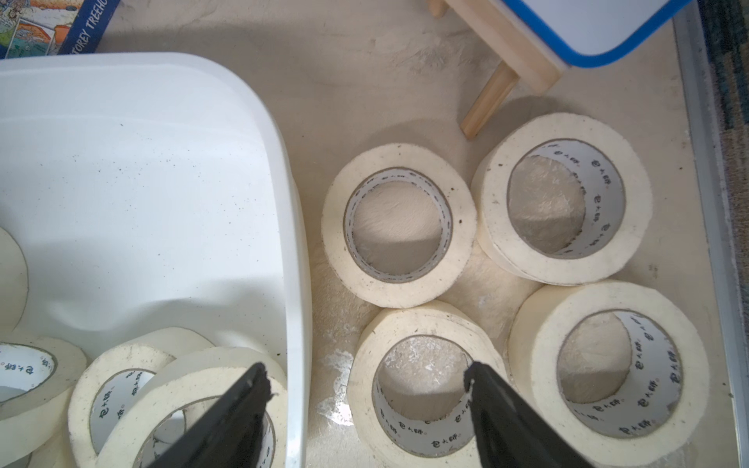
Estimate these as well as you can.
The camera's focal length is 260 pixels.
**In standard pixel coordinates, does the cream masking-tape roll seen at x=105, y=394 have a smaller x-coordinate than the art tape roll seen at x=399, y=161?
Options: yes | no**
yes

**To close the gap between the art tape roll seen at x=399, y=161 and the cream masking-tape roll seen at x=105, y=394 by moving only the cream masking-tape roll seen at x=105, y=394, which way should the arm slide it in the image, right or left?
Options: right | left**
right

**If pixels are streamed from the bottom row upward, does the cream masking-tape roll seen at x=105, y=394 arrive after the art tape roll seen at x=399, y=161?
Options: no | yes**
no

